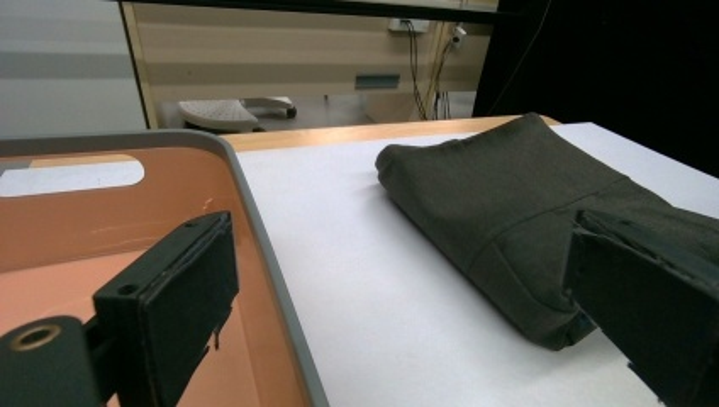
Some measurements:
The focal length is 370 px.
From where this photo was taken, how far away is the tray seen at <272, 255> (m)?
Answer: 0.152
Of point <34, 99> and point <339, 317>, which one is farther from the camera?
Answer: point <34, 99>
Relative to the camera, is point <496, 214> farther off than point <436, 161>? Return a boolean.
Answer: False
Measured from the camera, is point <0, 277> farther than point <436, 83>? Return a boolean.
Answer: False
